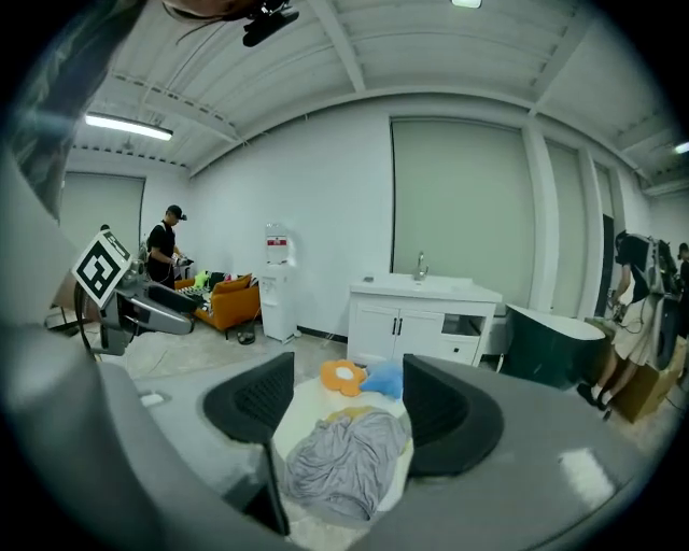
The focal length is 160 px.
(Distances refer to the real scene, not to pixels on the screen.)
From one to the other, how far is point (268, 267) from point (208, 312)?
892mm

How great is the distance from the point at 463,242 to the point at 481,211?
371 mm

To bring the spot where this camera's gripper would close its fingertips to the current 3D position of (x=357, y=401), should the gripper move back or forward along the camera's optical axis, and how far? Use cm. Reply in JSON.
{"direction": "forward", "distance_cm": 67.0}

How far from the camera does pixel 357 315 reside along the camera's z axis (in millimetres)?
1121

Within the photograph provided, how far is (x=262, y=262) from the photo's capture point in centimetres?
200.8

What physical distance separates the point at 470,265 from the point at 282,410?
5.859 ft

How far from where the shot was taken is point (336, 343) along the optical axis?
1.74 metres

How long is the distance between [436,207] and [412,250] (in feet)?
1.58

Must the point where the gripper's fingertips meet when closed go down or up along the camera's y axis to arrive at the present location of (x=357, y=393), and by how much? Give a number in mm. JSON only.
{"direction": "down", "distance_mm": 625}

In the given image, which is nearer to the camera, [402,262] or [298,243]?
[402,262]

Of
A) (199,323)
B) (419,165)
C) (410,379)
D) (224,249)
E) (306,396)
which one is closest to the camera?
(410,379)

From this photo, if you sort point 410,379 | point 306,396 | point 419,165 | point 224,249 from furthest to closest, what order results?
point 224,249, point 419,165, point 306,396, point 410,379

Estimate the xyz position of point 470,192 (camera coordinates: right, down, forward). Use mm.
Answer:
(1228, -820, 1229)

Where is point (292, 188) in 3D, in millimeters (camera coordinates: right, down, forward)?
(-598, -1027, 1715)

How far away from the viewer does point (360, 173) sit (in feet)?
4.75

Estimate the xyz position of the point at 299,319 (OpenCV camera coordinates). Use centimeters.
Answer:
(-53.6, 51.7, 192.1)

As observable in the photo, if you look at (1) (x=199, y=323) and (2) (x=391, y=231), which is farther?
(1) (x=199, y=323)

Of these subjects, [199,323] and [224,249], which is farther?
[224,249]

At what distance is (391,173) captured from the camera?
53.38 inches

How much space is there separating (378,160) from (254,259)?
191.7 centimetres

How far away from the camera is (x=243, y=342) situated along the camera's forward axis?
1.57 meters

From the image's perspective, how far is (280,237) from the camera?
1625mm

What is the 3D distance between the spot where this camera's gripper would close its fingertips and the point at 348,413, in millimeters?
831

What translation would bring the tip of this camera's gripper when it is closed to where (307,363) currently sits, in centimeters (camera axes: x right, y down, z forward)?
(-33.0, 74.9, 128.3)

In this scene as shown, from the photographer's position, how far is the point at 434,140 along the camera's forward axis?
1.25 meters

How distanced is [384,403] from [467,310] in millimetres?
750

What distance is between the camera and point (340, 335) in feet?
5.79
